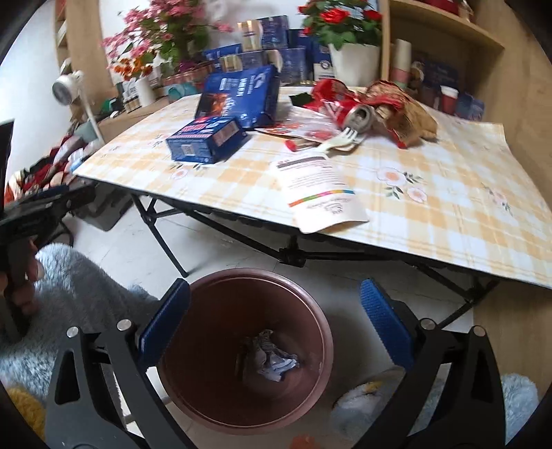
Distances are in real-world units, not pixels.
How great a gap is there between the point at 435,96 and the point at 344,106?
0.553 metres

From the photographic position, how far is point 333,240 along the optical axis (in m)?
0.176

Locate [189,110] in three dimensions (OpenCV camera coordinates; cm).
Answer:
(-25.1, -32.0, 51.6)

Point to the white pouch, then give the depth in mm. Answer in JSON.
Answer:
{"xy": [319, 190], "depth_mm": 195}

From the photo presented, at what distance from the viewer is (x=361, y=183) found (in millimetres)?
218

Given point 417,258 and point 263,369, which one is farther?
point 263,369

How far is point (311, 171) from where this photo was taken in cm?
21.4

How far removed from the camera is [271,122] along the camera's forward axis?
32.8 cm

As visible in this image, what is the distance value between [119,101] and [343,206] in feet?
6.303

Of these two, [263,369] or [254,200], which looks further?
[263,369]

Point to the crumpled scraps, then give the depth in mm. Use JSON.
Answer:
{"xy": [271, 356], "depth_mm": 397}

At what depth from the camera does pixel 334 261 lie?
718 millimetres

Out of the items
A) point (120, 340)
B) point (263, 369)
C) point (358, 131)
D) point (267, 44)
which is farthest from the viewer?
point (267, 44)

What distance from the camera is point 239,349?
0.445 metres

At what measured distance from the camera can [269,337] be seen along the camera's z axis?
1.480ft

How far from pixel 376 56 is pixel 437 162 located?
0.487 meters

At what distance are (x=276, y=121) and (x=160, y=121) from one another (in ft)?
1.233

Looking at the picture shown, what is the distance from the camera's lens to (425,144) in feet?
0.925

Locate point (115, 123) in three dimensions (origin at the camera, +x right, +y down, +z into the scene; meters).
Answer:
(-1.132, -0.687, 1.056)
